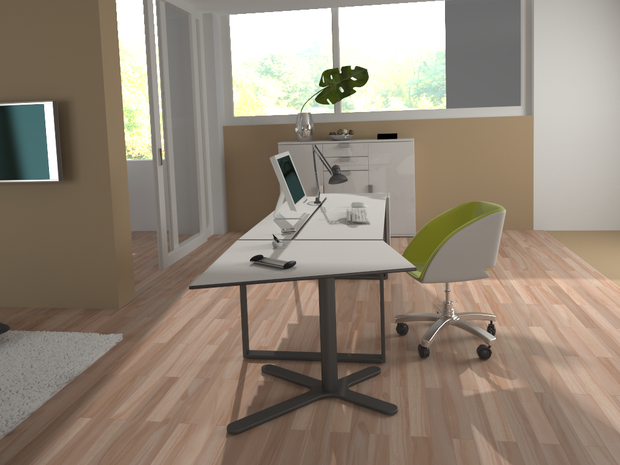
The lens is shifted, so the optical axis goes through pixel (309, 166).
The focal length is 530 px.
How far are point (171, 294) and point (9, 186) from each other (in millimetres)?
1458

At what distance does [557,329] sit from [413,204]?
268cm

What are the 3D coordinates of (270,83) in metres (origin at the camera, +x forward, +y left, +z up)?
(6.50, 0.48, 1.02)

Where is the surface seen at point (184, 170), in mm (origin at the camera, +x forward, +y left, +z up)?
(5552, 1303, -40)

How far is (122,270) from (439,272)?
2372 mm

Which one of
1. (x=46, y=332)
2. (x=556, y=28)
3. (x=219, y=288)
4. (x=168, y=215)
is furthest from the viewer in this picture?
(x=556, y=28)

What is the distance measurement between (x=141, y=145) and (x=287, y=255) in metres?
11.5

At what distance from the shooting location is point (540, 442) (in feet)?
7.14

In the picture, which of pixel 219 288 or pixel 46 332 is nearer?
pixel 46 332

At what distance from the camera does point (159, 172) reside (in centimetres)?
490

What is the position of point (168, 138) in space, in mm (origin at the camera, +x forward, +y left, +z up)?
(5150, 1372, 267)

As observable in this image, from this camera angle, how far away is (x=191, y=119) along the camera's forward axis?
227 inches

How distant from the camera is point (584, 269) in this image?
14.8 feet

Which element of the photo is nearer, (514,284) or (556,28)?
(514,284)

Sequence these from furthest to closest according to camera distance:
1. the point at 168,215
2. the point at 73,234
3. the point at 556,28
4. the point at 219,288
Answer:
the point at 556,28 > the point at 168,215 > the point at 219,288 > the point at 73,234

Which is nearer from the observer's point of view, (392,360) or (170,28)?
(392,360)

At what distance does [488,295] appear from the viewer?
3.95m

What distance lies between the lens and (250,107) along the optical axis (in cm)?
656

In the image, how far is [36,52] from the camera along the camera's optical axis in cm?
385

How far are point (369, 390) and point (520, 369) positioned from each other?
0.83m

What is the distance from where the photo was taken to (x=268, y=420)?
94.0 inches

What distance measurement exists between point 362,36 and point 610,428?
4863 millimetres

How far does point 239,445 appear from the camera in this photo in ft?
7.29
